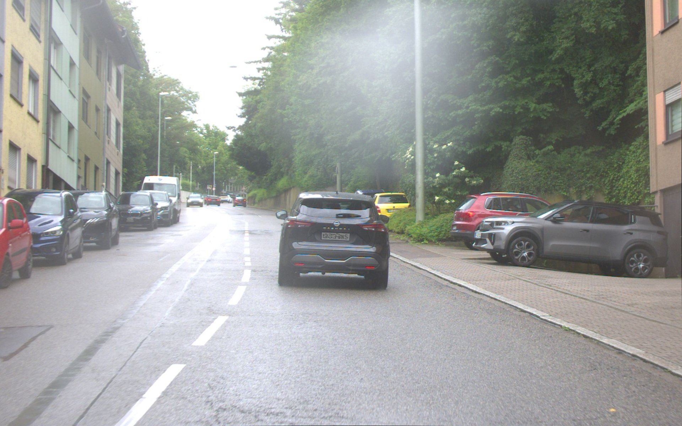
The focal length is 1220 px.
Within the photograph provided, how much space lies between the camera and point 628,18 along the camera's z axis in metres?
35.7

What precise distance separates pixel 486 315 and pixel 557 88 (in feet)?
77.7

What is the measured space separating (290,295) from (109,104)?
40903 millimetres

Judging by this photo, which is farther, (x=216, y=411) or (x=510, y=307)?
(x=510, y=307)

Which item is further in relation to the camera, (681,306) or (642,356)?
(681,306)

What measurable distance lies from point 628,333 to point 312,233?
6607 mm

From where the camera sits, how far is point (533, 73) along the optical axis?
39117 mm

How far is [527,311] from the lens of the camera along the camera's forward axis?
16.8m

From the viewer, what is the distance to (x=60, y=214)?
2614cm

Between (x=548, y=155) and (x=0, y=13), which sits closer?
(x=0, y=13)

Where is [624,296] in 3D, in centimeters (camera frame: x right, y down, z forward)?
(433, 132, 1845)

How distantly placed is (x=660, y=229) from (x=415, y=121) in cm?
1472

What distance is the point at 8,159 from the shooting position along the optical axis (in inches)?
1363

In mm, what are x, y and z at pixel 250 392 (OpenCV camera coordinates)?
(-678, 1403, 9322)

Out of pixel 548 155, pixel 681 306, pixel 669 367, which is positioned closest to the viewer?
pixel 669 367

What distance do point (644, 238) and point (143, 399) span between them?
19796 mm

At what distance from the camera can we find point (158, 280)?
67.9ft

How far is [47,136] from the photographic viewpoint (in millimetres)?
40871

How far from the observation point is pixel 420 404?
29.6 ft

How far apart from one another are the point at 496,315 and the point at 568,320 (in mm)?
1105

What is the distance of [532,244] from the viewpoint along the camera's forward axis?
2673 centimetres

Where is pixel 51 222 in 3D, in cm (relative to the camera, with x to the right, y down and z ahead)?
(-606, 29, 2569)

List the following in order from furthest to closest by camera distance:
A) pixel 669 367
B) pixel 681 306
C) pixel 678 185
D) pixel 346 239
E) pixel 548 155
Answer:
pixel 548 155
pixel 678 185
pixel 346 239
pixel 681 306
pixel 669 367
